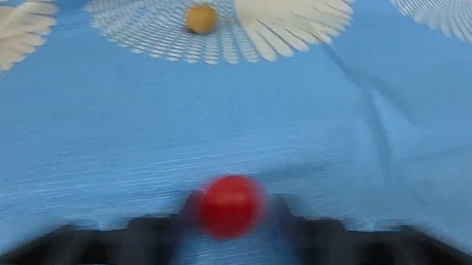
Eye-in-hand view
Compared with the small yellow fruit at x=200, y=17, does the small red tomato at x=229, y=209 have more room between it and the photo's top edge?
=> yes
Tearing strips off a print of this image starting at its bottom, which of the small red tomato at x=229, y=209 or the small yellow fruit at x=200, y=17 is torn away first?
=> the small red tomato
Suppose a radar at the camera lens pinged once. Would the echo off the small red tomato at x=229, y=209 arrive after the echo off the small yellow fruit at x=200, y=17?
=> no
